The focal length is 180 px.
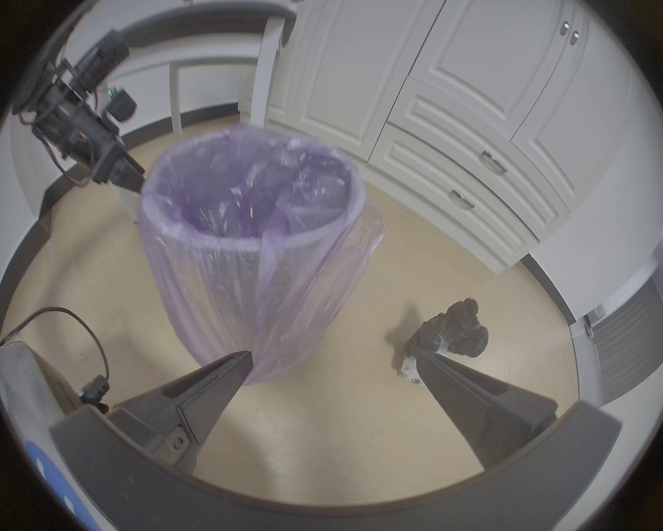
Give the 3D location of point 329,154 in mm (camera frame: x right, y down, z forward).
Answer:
(-2, -146, 210)

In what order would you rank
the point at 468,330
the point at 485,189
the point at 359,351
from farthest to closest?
the point at 485,189 → the point at 359,351 → the point at 468,330

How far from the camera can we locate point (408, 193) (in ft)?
2.225

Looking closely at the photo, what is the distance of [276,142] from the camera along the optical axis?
212mm

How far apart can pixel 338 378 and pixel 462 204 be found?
72.4 centimetres

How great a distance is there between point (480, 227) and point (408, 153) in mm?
413

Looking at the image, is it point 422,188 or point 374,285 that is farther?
point 422,188

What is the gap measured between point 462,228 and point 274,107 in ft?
3.309

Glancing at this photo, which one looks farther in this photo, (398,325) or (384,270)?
(384,270)

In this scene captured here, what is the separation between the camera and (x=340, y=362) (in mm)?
304

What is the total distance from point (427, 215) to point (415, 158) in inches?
9.64

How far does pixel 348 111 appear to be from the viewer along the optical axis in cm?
55.3

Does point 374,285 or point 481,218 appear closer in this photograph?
point 374,285

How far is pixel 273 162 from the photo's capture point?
0.224m

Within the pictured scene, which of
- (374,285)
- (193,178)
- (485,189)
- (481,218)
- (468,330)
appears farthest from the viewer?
(481,218)

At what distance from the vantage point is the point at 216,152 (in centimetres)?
18.3

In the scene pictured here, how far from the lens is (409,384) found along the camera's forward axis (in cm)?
30.7

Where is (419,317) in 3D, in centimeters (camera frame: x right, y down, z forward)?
(22.1, 12.8, 41.0)

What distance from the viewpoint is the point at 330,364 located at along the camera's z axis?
11.72 inches

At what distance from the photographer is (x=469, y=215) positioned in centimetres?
58.9

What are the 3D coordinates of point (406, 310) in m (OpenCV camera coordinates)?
(0.184, 0.108, 0.412)

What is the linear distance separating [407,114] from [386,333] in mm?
687

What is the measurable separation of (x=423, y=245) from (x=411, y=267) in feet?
0.478
